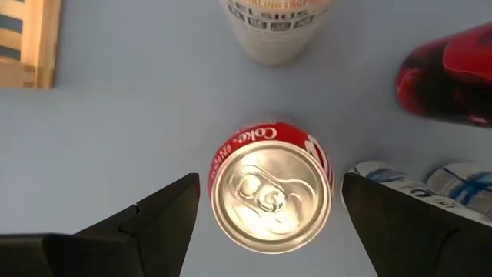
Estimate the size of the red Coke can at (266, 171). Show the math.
Real size ≈ 5.8 cm
Opposite edges: (252, 126), (291, 251)
Size in pixels = √((291 - 252)² + (251 - 126)²) = 131 px
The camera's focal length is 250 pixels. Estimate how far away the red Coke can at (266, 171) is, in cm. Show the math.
Depth = focal length × real size / size in pixels = 250 × 5.8 / 131 = 11.1 cm
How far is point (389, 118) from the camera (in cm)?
21.8
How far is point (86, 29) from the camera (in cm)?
21.6
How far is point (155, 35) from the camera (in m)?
0.215
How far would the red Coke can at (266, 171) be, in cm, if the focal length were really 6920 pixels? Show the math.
Depth = focal length × real size / size in pixels = 6920 × 5.8 / 131 = 306.4 cm
